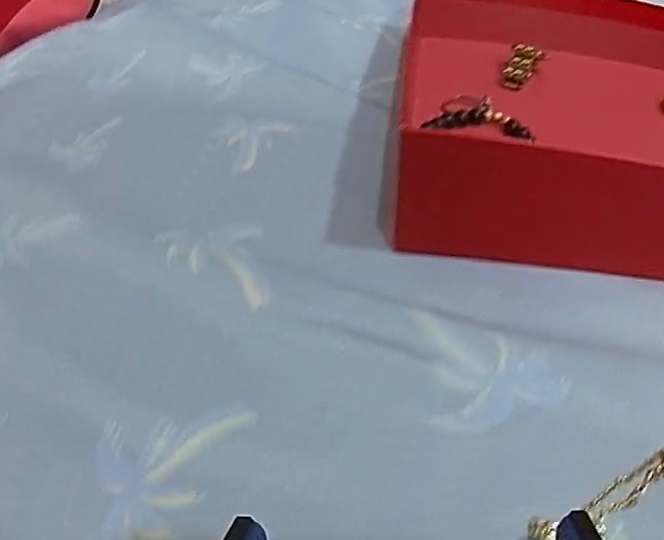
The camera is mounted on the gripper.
| farther item, the point at <513, 214> vs the point at <120, 400> | the point at <513, 214> |
| the point at <332, 461> z distance from camera | 149 mm |
| more distant of the point at <530, 537> / the point at <310, 297> | the point at <310, 297> |
